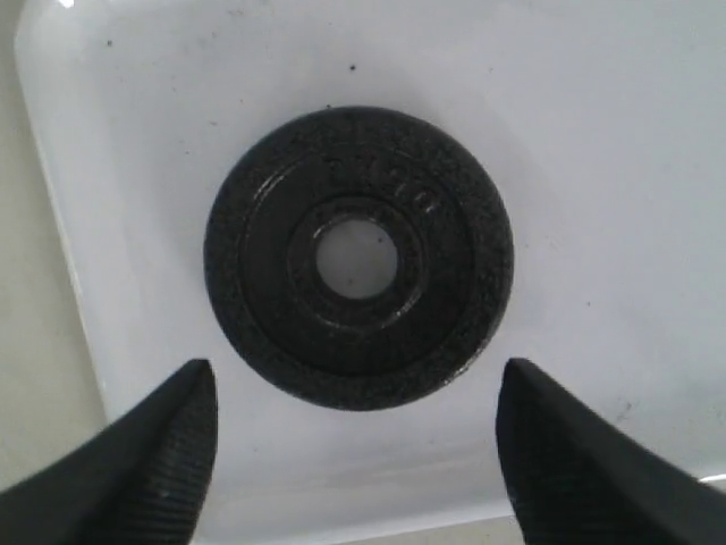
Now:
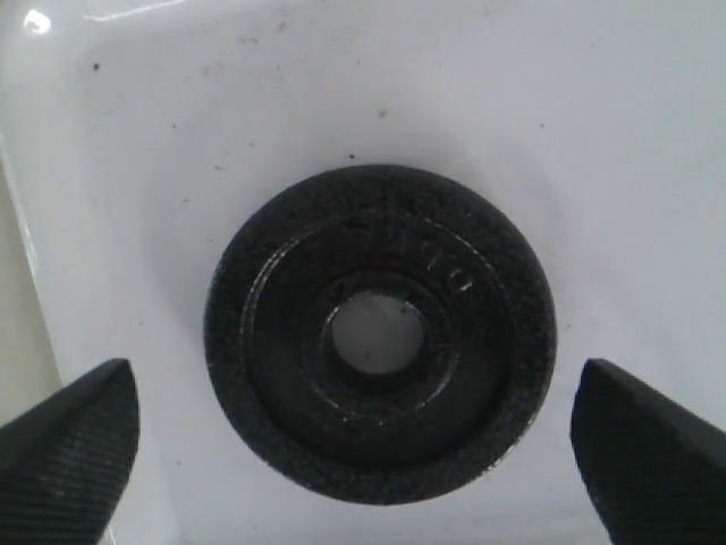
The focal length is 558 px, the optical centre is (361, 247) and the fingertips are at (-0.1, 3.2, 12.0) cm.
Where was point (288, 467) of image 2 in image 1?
[282, 377]
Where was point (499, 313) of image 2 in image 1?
[460, 229]
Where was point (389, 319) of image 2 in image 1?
[367, 247]
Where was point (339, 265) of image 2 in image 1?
[319, 193]
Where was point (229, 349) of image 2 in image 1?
[226, 273]
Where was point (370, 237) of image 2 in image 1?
[344, 168]
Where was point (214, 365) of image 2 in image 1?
[213, 288]
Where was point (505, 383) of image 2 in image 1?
[468, 290]
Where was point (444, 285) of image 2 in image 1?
[411, 207]
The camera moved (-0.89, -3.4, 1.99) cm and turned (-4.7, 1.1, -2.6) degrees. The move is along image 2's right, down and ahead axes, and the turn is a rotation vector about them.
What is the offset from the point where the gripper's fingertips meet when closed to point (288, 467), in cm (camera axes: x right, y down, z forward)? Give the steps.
Match in image 1: (282, 377)
Lens distortion: small
Corrected for the turn = (282, 377) rotated by (4.7, -1.1, 2.6) degrees = (268, 326)
Parallax in y = 326 − 467 = -141 px
Pixels from centre = 326 − 247 = 79 px
Depth = (focal length × move down − pixels from centre × move ahead) ÷ parallax = (558 × (-3.4) − 79 × 1.99) ÷ (-141) = (-1897.2 − 157.21) ÷ (-141) = -2054.41 ÷ (-141) = 14.6 cm
Right of the camera = (x − centre x) × depth ÷ focal length = (288 − 361) × 14.6 ÷ 558 = -1.9 cm
Down from the camera = (y − centre y) × depth ÷ focal length = (467 − 247) × 14.6 ÷ 558 = 5.8 cm
From the fingertips = (right, down, depth) − fingertips = (-1.9, 5.8, 14.6) − (-0.1, 3.2, 12.0) = (-1.8, 2.6, 2.6) cm
Between the fingers? no
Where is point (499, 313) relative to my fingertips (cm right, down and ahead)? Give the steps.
Match in image 1: (460, 229)
Lens distortion: small
Corrected for the turn = (460, 229) rotated by (4.7, -1.1, 2.6) degrees = (451, 187)
Parallax in y = 187 − 313 = -126 px
Pixels from centre = 187 − 247 = -60 px
Depth = (focal length × move down − pixels from centre × move ahead) ÷ parallax = (558 × (-3.4) − (-60) × 1.99) ÷ (-126) = (-1897.2 − (-119.4)) ÷ (-126) = -1777.8 ÷ (-126) = 14.1 cm
Right of the camera = (x − centre x) × depth ÷ focal length = (499 − 361) × 14.1 ÷ 558 = 3.5 cm
Down from the camera = (y − centre y) × depth ÷ focal length = (313 − 247) × 14.1 ÷ 558 = 1.7 cm
From the fingertips = (right, down, depth) − fingertips = (3.5, 1.7, 14.1) − (-0.1, 3.2, 12.0) = (3.6, -1.5, 2.1) cm
Between the fingers? no
